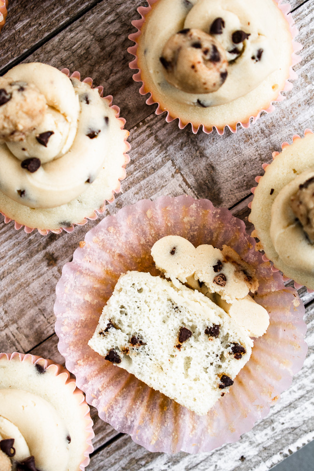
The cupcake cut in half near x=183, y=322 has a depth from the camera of 23.2 cm.
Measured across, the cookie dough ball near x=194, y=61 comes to 2.5 cm.
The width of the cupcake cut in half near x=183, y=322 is 6.1 cm.
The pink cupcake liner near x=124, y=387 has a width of 10.9 cm.
